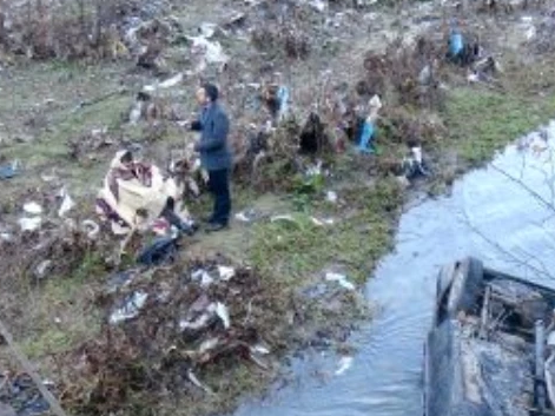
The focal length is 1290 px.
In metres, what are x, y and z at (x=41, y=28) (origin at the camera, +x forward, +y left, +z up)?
(14.50, 2.59, 1.98)

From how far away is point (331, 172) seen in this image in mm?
12323

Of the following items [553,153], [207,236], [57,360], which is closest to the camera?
[57,360]

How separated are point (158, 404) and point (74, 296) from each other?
1.37 metres

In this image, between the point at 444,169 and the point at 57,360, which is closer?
the point at 57,360

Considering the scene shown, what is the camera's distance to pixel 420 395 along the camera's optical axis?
962 cm

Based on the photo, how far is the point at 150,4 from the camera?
15.7 metres

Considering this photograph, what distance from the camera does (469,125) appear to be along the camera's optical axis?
1367cm

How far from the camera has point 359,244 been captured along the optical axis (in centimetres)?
1147

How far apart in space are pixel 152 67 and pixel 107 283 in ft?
14.8

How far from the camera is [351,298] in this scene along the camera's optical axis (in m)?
10.7

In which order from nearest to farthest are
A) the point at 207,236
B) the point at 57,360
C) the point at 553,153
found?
the point at 57,360 → the point at 207,236 → the point at 553,153

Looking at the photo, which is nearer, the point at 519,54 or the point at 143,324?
the point at 143,324

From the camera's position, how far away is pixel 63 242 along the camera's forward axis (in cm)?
1045

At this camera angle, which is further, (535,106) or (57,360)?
(535,106)

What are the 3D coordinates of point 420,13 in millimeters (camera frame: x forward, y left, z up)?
(15883, -1766, 2416)

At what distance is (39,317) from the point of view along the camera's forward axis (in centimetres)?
1000

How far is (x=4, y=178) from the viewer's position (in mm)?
11833

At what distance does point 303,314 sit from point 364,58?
446 centimetres

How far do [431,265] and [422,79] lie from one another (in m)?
3.05

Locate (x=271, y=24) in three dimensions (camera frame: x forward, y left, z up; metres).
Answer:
(14.96, 0.07, 2.13)

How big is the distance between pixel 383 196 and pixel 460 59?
3228mm

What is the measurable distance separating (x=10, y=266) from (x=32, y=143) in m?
2.39
